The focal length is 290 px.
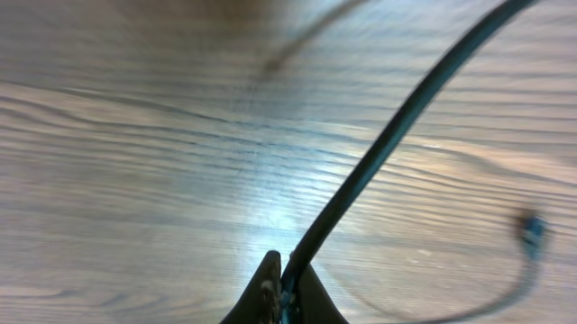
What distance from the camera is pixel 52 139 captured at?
0.441ft

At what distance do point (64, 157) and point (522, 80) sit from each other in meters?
0.209

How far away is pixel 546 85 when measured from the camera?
0.398 feet

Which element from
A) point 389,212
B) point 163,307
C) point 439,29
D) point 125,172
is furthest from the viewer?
point 163,307

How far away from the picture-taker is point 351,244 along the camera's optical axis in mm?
184

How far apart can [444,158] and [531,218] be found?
8.1cm

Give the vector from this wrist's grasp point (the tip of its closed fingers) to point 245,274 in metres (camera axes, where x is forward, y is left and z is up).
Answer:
(0.108, 0.029, -0.044)

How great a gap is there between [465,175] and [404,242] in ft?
0.190

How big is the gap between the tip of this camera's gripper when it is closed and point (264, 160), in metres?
0.060

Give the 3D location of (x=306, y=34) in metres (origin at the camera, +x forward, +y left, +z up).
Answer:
(0.109, -0.006, 0.048)

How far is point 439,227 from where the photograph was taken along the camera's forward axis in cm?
17.5

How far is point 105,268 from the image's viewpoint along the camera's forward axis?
7.77 inches

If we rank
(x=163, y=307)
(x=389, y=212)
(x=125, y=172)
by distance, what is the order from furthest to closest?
(x=163, y=307) → (x=389, y=212) → (x=125, y=172)

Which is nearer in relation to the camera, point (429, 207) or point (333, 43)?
point (333, 43)

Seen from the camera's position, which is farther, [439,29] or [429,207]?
[429,207]

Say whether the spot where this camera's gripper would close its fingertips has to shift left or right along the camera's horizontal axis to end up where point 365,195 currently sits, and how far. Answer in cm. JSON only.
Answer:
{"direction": "right", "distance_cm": 4.2}

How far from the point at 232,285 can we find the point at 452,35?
0.655 ft

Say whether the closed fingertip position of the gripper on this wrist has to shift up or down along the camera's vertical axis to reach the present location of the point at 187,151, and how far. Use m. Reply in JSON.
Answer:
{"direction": "up", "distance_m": 0.039}

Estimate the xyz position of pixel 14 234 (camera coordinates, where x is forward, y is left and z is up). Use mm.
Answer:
(175, 165, -43)

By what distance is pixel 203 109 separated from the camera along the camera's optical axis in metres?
0.127

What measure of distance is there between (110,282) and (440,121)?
0.235 metres

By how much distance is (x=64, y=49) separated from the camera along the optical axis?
110mm

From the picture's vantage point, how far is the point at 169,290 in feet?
0.705

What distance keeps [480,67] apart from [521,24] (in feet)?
0.061

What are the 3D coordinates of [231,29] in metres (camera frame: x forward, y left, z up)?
(0.107, 0.021, 0.049)

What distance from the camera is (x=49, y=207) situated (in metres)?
0.161

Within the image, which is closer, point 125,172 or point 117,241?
point 125,172
